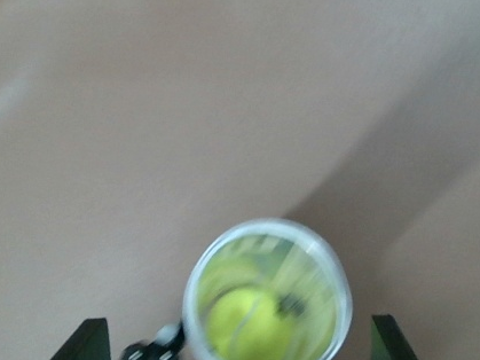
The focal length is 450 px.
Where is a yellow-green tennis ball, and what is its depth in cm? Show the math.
Location: (248, 331)
Endpoints: (211, 309), (288, 348)
Size in pixels = √((288 − 211)² + (348 − 309)²) = 86 px
Real size ≈ 4.2 cm
Depth = focal length × real size ÷ size in pixels = 450 × 4.2 ÷ 86 = 22.0 cm
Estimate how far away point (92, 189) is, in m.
0.403
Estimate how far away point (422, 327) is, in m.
0.376
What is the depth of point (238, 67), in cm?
37.7
